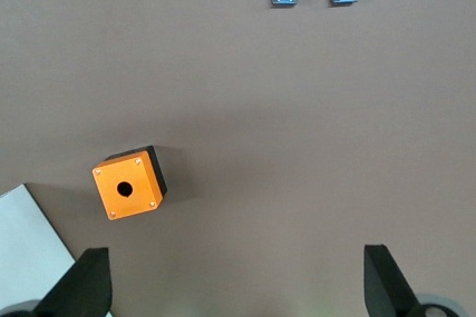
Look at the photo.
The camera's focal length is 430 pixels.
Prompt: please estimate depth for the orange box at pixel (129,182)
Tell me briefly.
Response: The estimated depth of the orange box at pixel (129,182) from the camera is 59.5 centimeters.

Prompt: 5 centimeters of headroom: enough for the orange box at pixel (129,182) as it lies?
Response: No.

